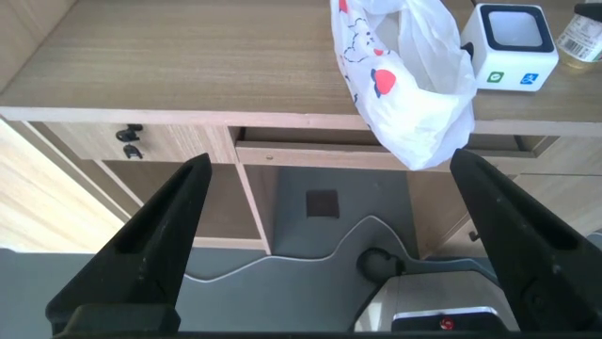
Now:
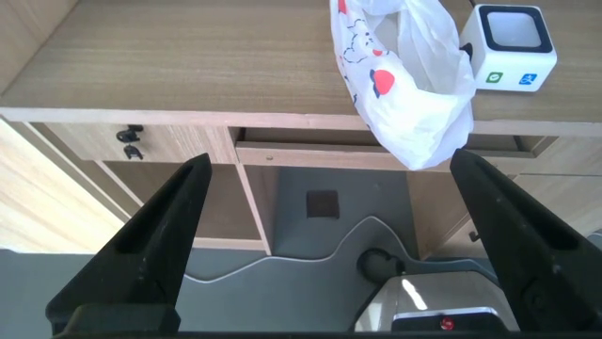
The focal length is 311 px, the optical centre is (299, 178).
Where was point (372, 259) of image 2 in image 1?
[371, 258]
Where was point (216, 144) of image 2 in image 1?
[216, 144]
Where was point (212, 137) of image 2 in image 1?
[211, 136]
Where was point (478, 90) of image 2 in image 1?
[479, 90]
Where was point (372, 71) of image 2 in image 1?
[374, 70]
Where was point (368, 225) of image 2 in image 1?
[367, 224]
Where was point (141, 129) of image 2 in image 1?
[140, 128]
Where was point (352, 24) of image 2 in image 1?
[353, 24]
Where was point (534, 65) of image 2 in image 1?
[536, 65]
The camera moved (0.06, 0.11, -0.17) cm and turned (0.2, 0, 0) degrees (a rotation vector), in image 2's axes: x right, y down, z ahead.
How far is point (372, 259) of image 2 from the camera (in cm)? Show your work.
Match in image 1: (371, 258)
Lens distortion: small
With the camera's turn undone = (371, 258) rotated by (-0.2, 0, 0) degrees = (371, 259)
Disparity in x = 371 − 372 = -1 px, too small to triangulate
Depth by eye ≈ 100.5 cm
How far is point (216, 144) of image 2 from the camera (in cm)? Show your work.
Match in image 1: (216, 144)
Lens distortion: small
With the camera's turn undone = (216, 144) rotated by (-0.2, 0, 0) degrees = (216, 145)
Disparity in y = 145 − 144 = 1 px, too small to triangulate
Depth by eye ≈ 50.3 cm
